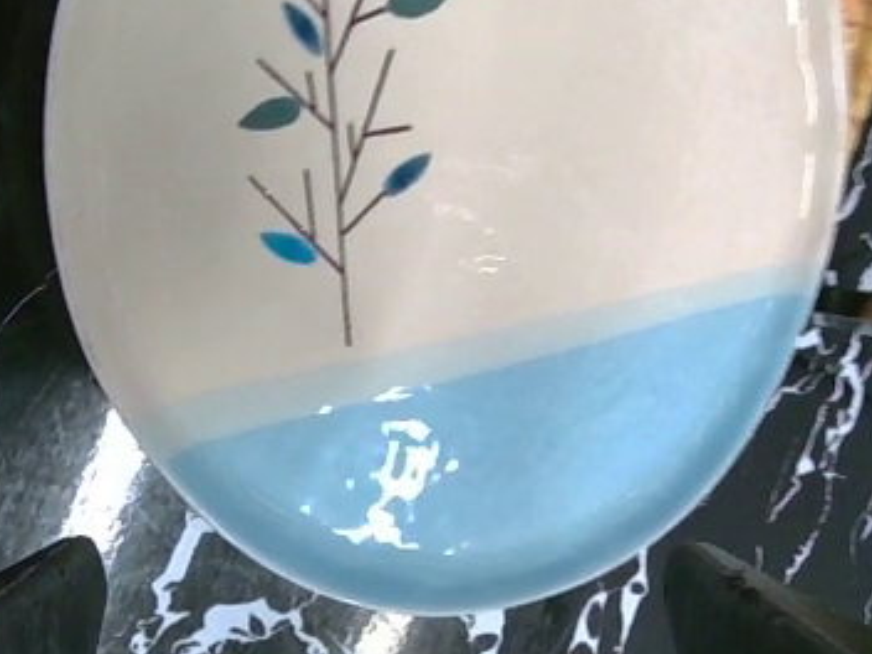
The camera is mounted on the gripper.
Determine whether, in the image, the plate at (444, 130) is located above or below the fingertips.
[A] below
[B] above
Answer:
[B]
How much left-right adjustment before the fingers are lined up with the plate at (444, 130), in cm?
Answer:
Right: 1.0 cm.
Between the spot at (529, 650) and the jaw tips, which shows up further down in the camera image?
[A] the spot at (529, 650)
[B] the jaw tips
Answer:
[A]
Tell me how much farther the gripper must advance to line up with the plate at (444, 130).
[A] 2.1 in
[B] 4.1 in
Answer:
[B]
